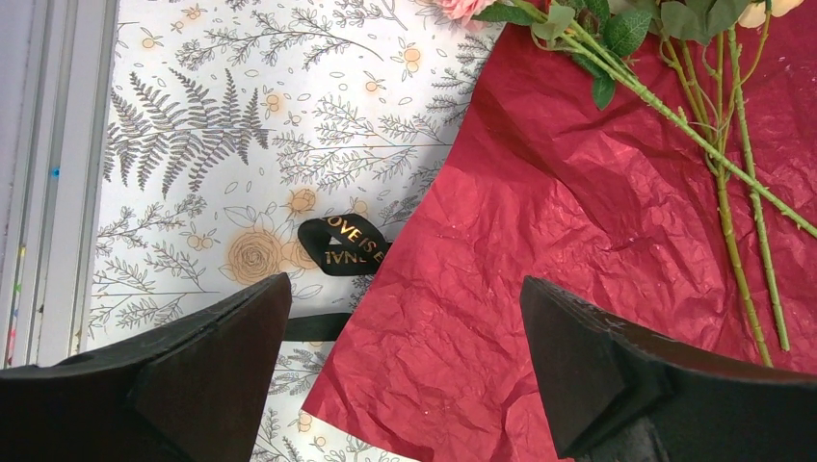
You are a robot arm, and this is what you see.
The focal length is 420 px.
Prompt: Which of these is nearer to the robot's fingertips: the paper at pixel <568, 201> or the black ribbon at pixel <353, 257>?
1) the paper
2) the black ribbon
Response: 2)

